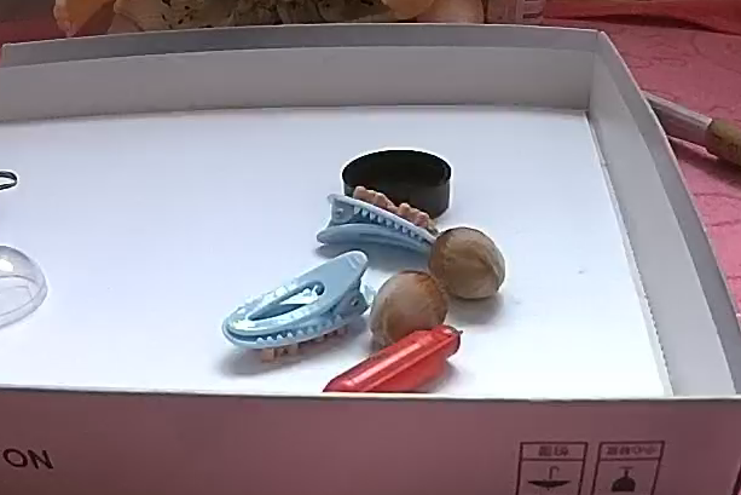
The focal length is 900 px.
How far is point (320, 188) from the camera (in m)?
0.29
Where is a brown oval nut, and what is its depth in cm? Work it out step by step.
Pixel: (464, 255)
Edges: (429, 263), (504, 263)
Apparent span = 504 - 429 = 75 px
Actual span ≈ 1.9 cm
Depth = focal length × actual span / apparent span = 900 × 1.9 / 75 = 22.8 cm
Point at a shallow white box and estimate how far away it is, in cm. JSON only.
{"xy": [243, 136], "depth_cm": 31.8}
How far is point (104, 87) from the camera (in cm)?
33.5
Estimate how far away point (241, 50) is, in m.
0.33
